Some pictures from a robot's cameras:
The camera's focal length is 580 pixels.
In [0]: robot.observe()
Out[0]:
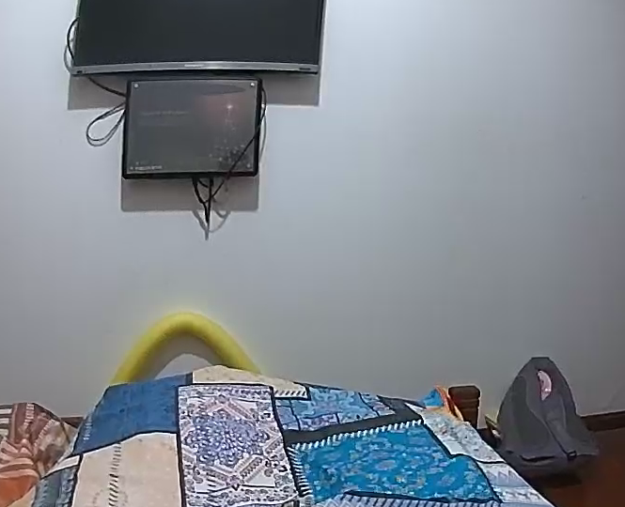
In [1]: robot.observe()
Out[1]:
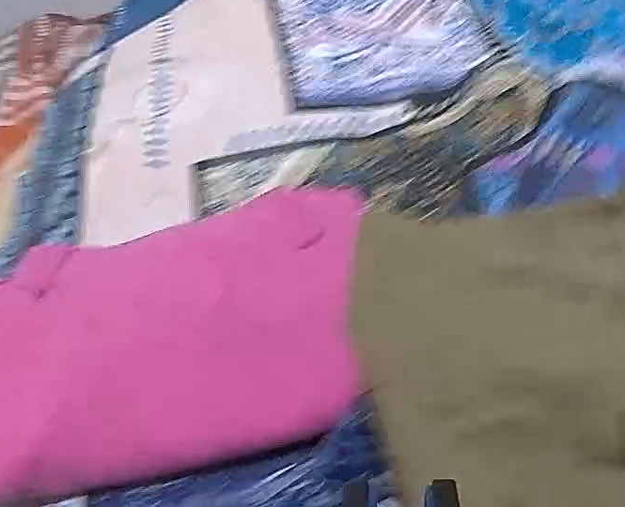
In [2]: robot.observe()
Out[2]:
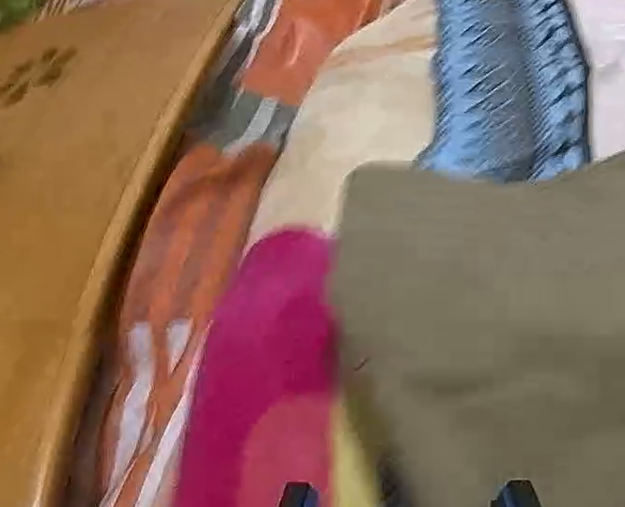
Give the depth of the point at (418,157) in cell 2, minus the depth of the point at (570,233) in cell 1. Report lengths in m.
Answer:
0.04 m.
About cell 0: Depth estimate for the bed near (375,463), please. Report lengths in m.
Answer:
0.77 m.
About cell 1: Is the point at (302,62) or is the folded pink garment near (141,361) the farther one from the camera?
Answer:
The point at (302,62).
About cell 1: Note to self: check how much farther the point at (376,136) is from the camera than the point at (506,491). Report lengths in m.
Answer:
0.25 m.
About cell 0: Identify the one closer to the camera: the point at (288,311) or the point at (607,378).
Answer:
The point at (288,311).
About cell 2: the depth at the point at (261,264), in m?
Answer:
0.22 m.
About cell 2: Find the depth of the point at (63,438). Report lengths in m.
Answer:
0.22 m.
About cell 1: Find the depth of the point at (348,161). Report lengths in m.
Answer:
0.39 m.
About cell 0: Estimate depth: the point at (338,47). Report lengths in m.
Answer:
1.72 m.
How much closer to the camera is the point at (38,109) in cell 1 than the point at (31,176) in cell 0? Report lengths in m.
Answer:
0.88 m.
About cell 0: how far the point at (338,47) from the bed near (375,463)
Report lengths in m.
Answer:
1.34 m.
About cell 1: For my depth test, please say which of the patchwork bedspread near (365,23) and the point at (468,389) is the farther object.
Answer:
The patchwork bedspread near (365,23).
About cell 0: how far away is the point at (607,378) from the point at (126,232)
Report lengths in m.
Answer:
1.90 m.
